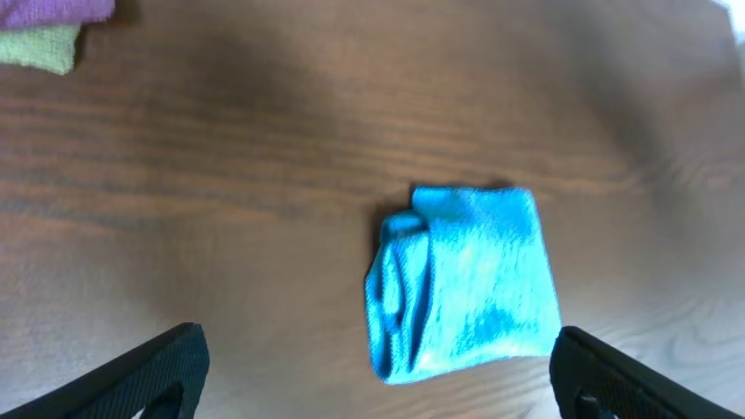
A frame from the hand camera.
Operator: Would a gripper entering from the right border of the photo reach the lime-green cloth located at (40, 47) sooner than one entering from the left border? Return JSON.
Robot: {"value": "no"}
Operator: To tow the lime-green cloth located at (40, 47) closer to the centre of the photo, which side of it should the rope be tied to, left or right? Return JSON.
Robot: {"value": "right"}
